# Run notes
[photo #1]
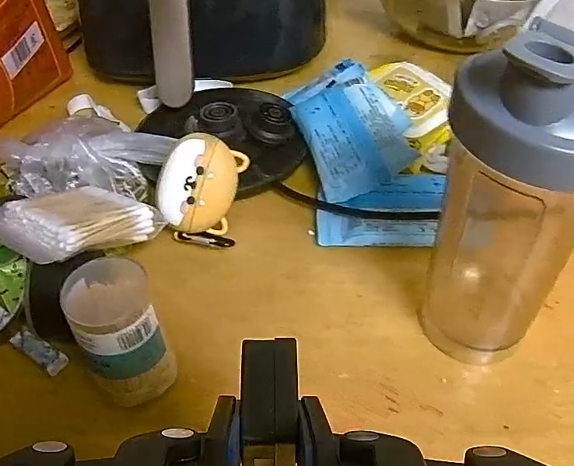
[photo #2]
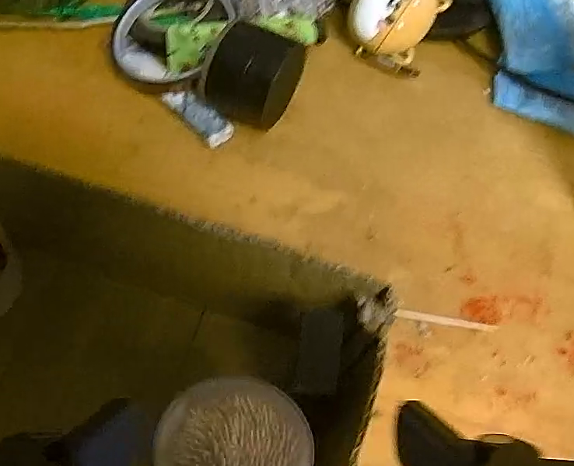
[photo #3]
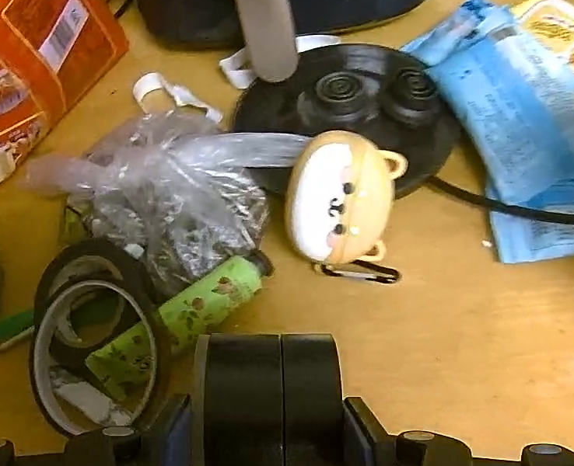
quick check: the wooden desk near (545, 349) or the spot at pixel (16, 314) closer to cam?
wooden desk near (545, 349)

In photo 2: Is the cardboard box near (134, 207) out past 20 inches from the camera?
No.

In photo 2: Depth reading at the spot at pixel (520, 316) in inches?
11.6

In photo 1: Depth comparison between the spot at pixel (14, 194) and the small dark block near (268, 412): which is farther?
spot at pixel (14, 194)

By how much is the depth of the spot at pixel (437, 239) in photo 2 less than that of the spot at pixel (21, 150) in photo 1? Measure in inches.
3.8

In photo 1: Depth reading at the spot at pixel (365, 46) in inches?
24.9

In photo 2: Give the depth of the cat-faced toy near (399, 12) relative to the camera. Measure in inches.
14.1

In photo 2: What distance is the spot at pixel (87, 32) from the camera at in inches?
15.0

